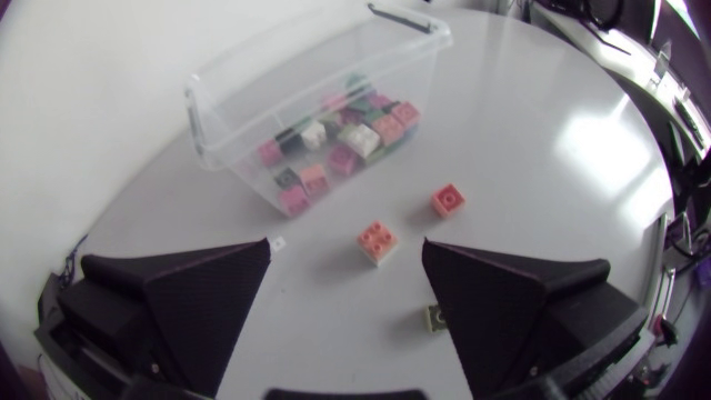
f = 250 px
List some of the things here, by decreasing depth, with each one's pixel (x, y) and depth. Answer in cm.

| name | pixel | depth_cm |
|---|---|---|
| pink toy brick | [390, 130] | 31.2 |
| pink toy brick | [407, 115] | 30.8 |
| pink toy brick | [293, 200] | 29.8 |
| pink toy brick | [341, 159] | 29.6 |
| pink toy brick | [447, 200] | 29.2 |
| white toy brick | [362, 139] | 29.1 |
| pink toy brick | [313, 178] | 28.9 |
| dark green toy brick | [287, 178] | 26.0 |
| pink toy brick | [377, 241] | 25.5 |
| pink toy brick | [378, 101] | 25.1 |
| dark green toy brick | [361, 105] | 24.0 |
| white toy brick | [313, 137] | 23.8 |
| pink toy brick | [270, 153] | 21.9 |
| pink toy brick | [332, 102] | 20.0 |
| clear plastic box | [310, 102] | 18.7 |

